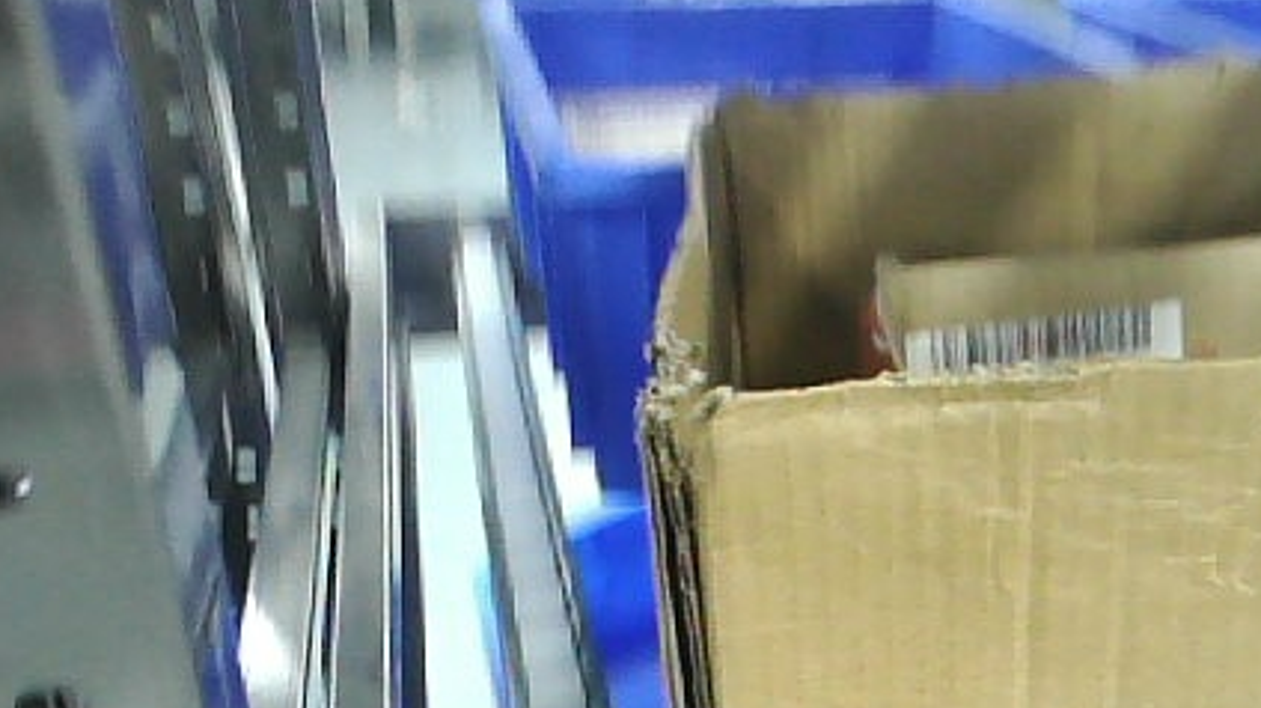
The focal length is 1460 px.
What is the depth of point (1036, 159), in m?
0.602
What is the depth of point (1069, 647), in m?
0.350
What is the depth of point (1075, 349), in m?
0.505
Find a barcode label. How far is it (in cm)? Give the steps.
Pixel: (1134, 331)
Edges: (904, 349), (1183, 328)
Apparent size = √((1183 - 904)² + (349 - 328)²) = 280 px
Real size ≈ 10.0 cm
Distance from the camera = focal length × real size / apparent size = 1460 × 10.0 / 280 = 52.1 cm
